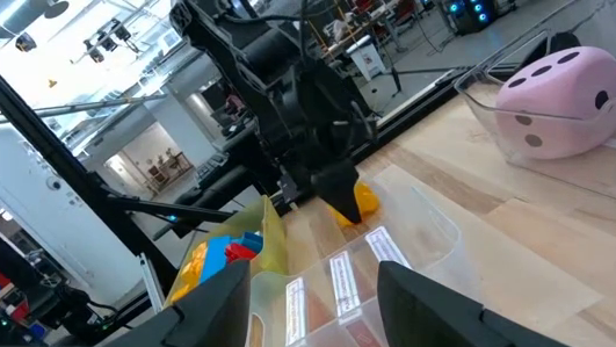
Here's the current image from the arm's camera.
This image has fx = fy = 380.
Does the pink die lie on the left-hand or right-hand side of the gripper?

Right

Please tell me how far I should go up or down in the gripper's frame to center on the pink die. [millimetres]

Up 42 millimetres

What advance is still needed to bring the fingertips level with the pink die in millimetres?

258 millimetres

